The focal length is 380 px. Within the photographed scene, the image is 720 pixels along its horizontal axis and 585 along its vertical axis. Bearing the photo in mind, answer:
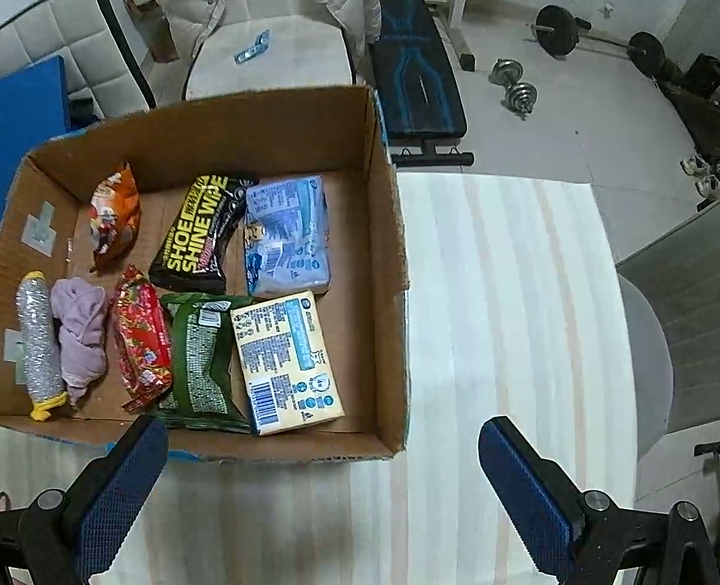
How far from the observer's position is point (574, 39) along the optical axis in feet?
4.160

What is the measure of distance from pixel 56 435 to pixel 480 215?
0.391 meters

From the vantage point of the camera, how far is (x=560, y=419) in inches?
11.36

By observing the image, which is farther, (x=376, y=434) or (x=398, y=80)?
(x=398, y=80)

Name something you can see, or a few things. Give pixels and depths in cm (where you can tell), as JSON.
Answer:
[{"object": "blue tissue pack", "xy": [288, 233], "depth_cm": 28.0}, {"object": "cream tissue pack", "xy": [288, 364], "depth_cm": 23.6}, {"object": "black pouch", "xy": [203, 233], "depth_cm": 28.8}, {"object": "tabletop", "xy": [496, 288], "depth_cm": 32.3}, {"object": "green packet", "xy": [203, 361], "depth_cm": 23.9}, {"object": "cardboard box", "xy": [389, 239]}]

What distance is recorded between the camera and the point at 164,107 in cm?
23.3

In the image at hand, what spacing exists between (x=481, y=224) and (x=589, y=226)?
0.442 feet

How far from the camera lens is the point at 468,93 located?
1.282 meters

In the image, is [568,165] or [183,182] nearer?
[183,182]

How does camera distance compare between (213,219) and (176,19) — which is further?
(176,19)

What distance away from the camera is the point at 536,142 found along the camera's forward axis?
48.40 inches

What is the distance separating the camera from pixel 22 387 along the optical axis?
22.2 cm

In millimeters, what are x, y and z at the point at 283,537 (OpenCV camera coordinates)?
(-57, 194, 249)

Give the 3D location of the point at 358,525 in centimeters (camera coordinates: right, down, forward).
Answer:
(0.3, 18.3, 25.7)

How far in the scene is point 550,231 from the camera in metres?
0.343

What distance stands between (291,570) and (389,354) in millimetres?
199

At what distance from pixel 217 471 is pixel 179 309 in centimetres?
13.5

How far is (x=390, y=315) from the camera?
22.1 centimetres
